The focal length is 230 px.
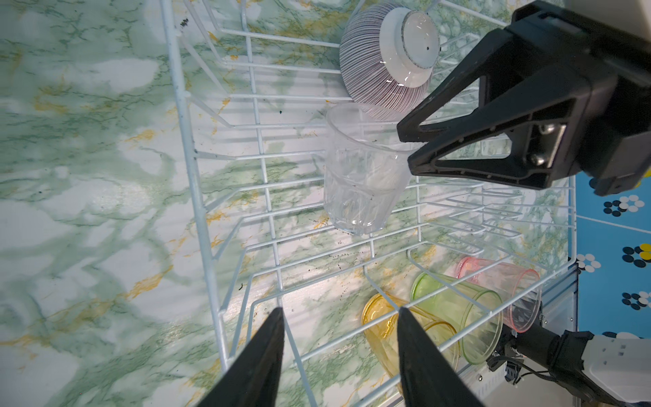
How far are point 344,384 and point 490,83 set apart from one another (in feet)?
1.133

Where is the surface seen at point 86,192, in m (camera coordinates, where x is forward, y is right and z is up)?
(0.175, -0.195, -0.003)

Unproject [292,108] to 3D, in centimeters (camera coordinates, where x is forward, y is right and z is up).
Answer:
(24.4, -5.1, 8.1)

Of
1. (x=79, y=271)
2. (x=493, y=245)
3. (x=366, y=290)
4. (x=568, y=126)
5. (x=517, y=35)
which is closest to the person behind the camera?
(x=568, y=126)

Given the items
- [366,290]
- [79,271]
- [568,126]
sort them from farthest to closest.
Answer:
[366,290] → [79,271] → [568,126]

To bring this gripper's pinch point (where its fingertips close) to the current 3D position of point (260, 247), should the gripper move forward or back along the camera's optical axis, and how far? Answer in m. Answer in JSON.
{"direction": "forward", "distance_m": 0.144}

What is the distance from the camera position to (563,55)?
108 mm

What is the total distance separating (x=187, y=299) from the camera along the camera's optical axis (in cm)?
21.0

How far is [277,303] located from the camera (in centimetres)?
25.0

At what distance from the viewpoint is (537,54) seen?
0.389 ft

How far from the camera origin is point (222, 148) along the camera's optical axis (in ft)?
0.711

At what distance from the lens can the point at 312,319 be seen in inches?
10.61

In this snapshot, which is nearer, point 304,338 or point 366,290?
point 304,338

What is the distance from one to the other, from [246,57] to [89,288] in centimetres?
22.3

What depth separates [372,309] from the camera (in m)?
0.303

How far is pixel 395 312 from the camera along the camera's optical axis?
0.804 feet

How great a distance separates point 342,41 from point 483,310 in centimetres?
30.3

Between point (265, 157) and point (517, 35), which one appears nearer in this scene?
point (517, 35)

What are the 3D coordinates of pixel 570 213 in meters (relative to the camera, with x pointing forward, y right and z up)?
(0.588, 0.592, -0.062)

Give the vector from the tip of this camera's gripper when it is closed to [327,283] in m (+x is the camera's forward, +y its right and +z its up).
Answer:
(0.182, -0.014, -0.056)

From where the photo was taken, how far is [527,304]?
0.346 meters

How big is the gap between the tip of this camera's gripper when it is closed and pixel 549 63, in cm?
15.2

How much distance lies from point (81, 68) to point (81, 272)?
145mm

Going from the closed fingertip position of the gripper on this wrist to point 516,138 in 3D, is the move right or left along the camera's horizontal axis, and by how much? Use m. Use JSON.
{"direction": "right", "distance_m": 0.104}

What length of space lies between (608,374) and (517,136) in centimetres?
46.7

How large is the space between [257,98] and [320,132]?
0.073 metres

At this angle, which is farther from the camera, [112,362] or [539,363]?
[539,363]
